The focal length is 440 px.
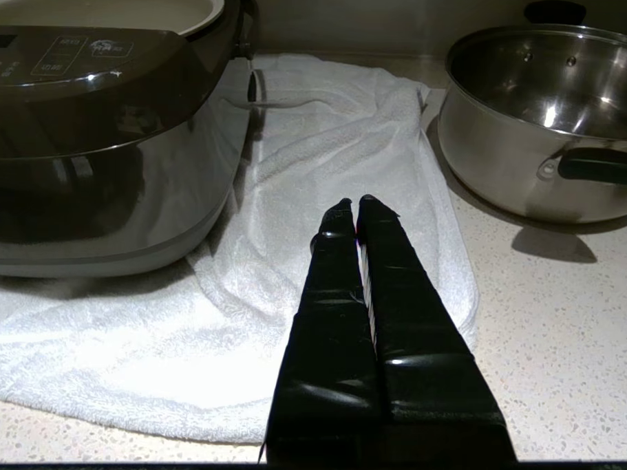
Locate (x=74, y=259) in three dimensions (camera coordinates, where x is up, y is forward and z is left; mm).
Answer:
(-18, 330, 176)

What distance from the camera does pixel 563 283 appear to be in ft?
1.312

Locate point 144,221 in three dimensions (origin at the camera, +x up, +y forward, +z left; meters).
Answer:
(0.010, 0.319, 0.121)

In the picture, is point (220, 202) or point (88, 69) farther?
point (220, 202)

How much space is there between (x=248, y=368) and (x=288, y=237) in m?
0.137

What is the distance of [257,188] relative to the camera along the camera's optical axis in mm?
467

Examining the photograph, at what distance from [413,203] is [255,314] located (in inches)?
8.01

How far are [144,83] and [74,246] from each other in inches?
5.19

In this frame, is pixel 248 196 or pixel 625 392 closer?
pixel 625 392

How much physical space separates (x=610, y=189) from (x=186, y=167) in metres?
0.365

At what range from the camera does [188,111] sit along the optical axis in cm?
30.0

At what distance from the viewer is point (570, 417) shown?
320 millimetres

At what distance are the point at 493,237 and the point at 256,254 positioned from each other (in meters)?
0.234

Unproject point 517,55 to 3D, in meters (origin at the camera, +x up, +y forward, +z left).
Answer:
(0.219, 0.529, -0.249)

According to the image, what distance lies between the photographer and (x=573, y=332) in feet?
1.208

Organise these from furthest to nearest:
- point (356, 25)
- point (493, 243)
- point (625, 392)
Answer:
point (356, 25)
point (493, 243)
point (625, 392)

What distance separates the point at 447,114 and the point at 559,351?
0.259 m

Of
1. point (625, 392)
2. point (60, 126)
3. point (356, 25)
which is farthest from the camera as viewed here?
point (356, 25)

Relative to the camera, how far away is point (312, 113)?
1.839 ft

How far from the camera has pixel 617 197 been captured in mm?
397

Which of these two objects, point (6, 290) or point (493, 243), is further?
point (493, 243)

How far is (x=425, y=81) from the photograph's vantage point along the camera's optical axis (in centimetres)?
62.6

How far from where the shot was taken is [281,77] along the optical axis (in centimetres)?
61.0
